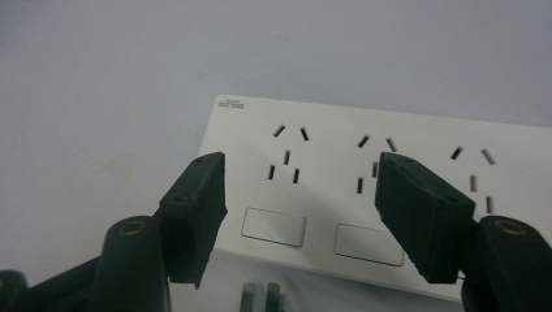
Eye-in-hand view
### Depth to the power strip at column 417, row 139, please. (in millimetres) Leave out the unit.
142

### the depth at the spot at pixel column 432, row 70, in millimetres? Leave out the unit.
182

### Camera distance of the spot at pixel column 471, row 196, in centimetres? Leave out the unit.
12.9

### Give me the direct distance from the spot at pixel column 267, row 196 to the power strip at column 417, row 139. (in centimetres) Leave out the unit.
8.1

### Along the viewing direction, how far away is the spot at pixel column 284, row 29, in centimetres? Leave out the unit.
21.0

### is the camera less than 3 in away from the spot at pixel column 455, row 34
Nope.

